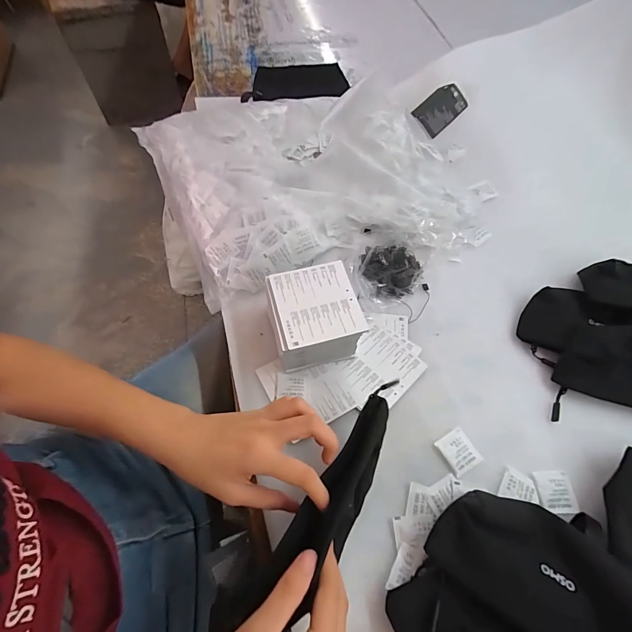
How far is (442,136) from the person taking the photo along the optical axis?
66.0 cm

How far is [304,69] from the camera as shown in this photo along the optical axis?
2.257ft

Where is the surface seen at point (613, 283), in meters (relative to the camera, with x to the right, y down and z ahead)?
(0.397, -0.043, 0.471)

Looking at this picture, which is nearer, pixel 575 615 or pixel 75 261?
pixel 575 615

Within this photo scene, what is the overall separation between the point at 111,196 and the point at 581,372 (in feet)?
5.99

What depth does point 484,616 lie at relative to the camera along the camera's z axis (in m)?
0.30

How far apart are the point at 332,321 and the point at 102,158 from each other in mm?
1908

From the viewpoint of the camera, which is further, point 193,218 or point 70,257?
point 70,257

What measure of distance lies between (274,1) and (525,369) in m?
1.14

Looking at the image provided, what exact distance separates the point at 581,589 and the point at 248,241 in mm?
481

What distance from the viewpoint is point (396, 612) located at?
307mm

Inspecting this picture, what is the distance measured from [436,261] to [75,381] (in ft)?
1.49

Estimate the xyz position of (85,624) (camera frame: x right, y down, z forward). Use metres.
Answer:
(-0.165, 0.220, 0.251)

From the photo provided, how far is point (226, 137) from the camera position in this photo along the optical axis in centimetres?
54.3

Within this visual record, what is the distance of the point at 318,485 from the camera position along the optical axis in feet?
0.91

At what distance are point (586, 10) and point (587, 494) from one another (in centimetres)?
87.2

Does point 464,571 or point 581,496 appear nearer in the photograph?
point 464,571

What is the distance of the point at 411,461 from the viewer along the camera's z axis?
384mm

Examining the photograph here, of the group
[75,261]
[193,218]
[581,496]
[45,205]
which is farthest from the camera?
[45,205]

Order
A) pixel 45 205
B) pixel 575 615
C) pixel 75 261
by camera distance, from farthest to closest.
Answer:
pixel 45 205 > pixel 75 261 > pixel 575 615

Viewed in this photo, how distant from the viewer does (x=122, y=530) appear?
0.992ft

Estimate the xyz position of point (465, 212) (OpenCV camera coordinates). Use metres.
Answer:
(0.233, -0.162, 0.551)

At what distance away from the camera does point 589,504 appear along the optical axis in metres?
0.37
